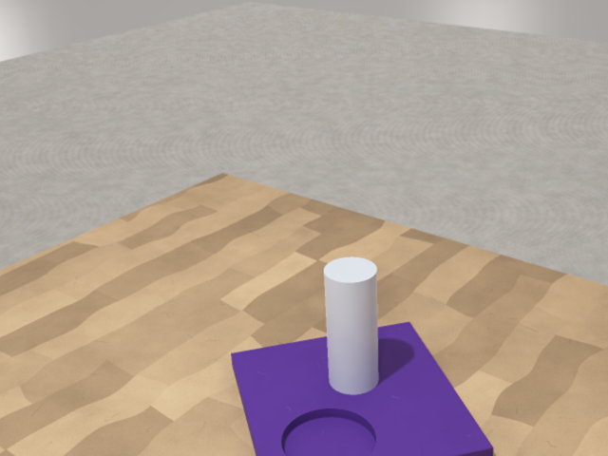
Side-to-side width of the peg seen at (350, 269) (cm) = 2.6
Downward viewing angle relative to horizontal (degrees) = 26
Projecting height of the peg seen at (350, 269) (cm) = 6.5
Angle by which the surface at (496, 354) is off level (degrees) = 0
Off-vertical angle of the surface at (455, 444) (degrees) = 90
